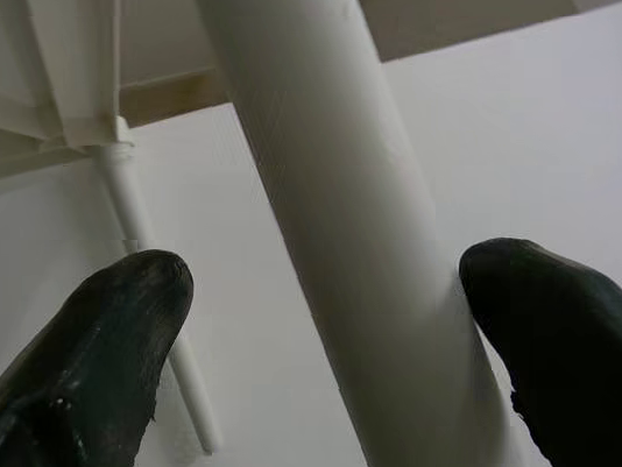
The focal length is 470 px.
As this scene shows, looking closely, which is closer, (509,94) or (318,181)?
(318,181)

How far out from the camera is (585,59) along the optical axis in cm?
85.1

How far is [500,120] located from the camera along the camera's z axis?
31.33 inches

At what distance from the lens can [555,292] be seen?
0.076m

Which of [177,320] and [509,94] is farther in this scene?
[509,94]

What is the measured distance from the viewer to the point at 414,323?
80 millimetres

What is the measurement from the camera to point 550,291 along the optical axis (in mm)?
77

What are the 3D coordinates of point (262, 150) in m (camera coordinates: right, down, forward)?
(-0.009, -0.015, 0.083)

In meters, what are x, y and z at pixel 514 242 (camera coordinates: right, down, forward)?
(0.040, 0.002, 0.096)

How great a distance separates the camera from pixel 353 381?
0.278 feet

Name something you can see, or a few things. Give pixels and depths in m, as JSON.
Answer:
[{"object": "thick leg", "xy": [310, 175], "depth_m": 0.080}]

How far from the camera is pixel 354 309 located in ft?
0.267

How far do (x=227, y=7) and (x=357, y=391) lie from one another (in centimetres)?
7.2

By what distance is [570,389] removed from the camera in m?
0.072

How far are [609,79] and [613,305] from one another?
973 mm
